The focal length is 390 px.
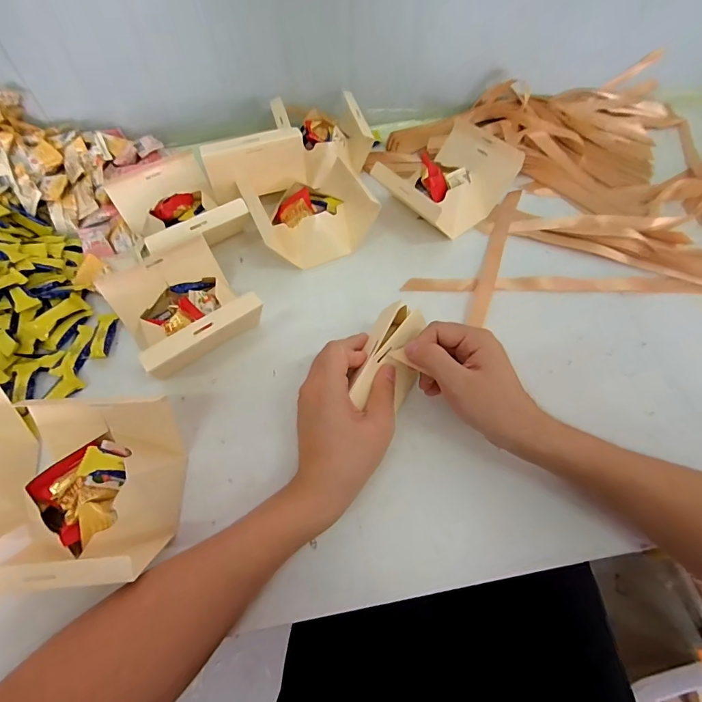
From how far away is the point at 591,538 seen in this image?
34.9 centimetres

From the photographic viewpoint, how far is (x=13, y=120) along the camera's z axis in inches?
22.14

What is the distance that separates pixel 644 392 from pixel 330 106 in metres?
0.603

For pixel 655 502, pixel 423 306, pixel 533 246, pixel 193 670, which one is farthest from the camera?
pixel 533 246

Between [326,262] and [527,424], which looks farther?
[326,262]

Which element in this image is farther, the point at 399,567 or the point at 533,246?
the point at 533,246

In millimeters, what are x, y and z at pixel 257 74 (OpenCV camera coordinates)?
(-142, -422, 592)

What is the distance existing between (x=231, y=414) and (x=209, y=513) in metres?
0.098

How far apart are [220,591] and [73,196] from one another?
21.61 inches

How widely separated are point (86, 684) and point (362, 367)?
288 millimetres

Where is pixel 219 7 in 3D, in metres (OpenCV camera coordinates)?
(-0.176, -0.462, 0.520)

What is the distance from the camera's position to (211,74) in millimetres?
587

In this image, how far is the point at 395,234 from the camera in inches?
21.24

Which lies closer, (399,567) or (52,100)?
(399,567)

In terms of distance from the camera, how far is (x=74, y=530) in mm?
315

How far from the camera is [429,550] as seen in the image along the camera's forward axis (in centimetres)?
35.2

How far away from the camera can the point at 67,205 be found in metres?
0.529

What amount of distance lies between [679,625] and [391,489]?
3.282ft

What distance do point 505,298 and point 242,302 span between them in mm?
316

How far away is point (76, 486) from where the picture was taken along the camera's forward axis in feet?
1.067

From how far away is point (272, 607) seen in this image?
1.044 ft

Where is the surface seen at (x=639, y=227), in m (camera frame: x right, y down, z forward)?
(0.397, -0.170, 0.532)

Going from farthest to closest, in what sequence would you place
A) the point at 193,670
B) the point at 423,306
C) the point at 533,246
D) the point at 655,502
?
the point at 533,246 > the point at 423,306 > the point at 655,502 > the point at 193,670
